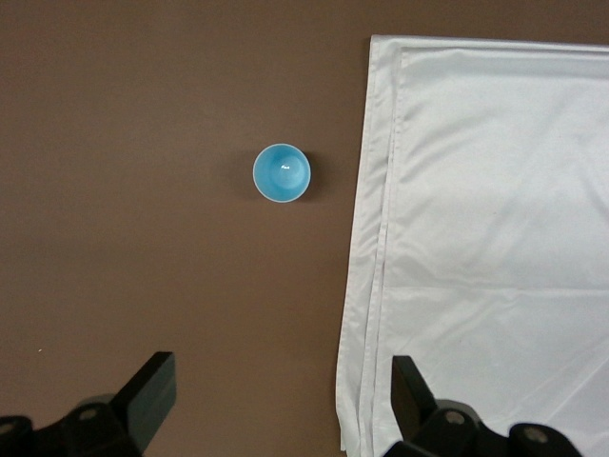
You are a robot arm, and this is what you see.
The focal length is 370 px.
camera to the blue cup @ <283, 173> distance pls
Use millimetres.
About 565 mm.
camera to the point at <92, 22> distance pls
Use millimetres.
About 543 mm.
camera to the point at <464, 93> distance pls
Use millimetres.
About 531 mm.
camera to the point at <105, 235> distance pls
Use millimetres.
About 597 mm.
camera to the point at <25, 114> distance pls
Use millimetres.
About 570 mm.
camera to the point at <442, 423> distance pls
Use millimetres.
About 103 mm.
